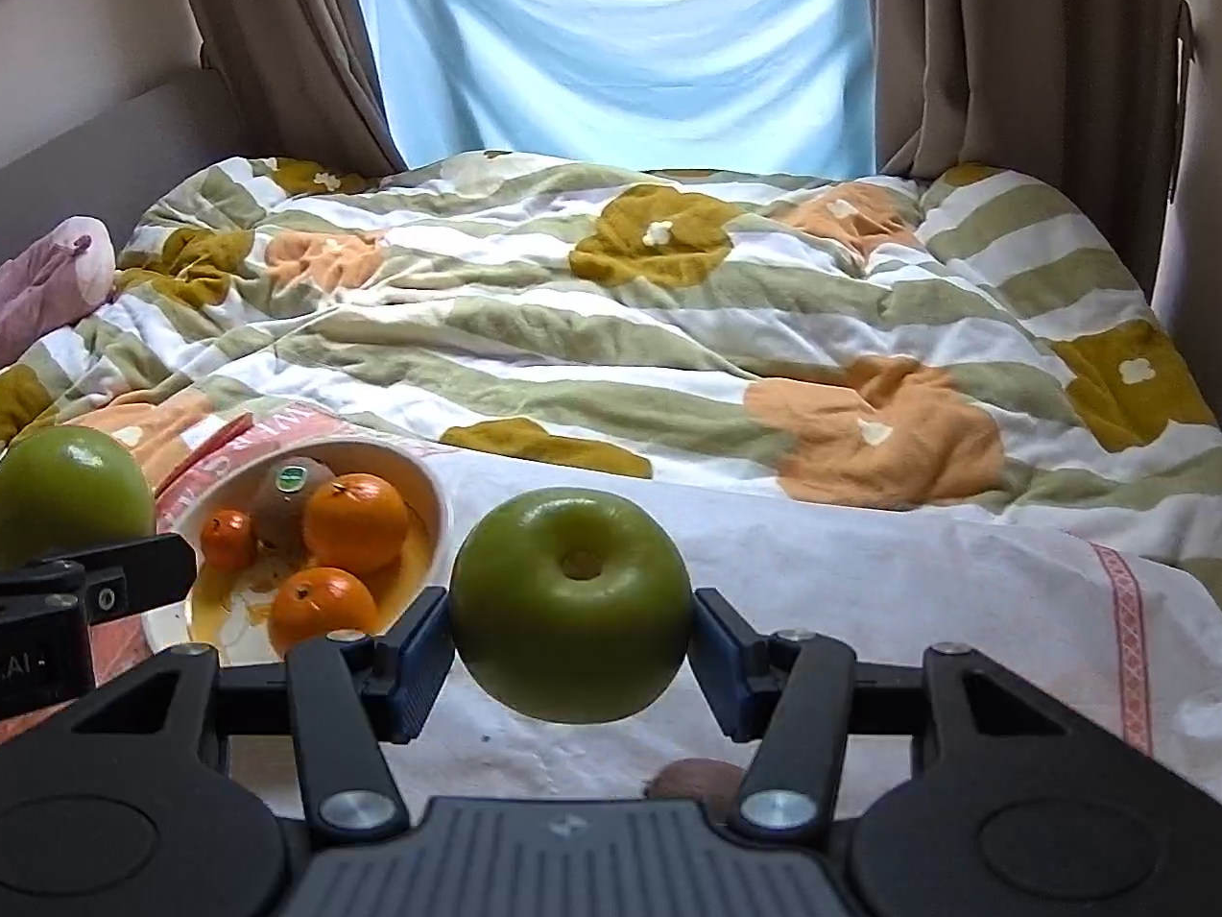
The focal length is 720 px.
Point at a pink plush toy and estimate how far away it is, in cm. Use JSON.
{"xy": [56, 282], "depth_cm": 98.0}
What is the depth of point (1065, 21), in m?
0.83
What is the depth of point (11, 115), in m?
1.06
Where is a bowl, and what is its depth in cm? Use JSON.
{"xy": [227, 607], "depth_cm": 39.9}
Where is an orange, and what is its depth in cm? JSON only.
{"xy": [354, 520], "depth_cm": 38.3}
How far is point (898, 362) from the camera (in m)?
0.77
